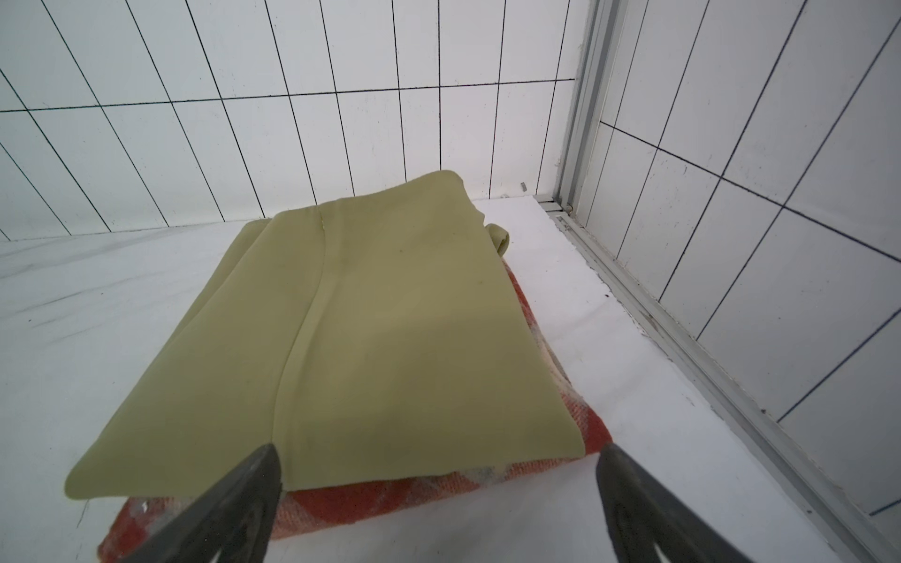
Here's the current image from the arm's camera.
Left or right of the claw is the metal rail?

Right.

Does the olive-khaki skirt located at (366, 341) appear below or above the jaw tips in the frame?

Above.

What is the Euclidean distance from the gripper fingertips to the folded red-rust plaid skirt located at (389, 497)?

About 81 mm.

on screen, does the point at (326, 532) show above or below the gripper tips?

Below.

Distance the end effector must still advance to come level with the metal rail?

About 190 mm.

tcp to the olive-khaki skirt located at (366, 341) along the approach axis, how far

About 73 mm.

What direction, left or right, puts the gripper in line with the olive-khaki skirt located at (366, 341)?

Left.

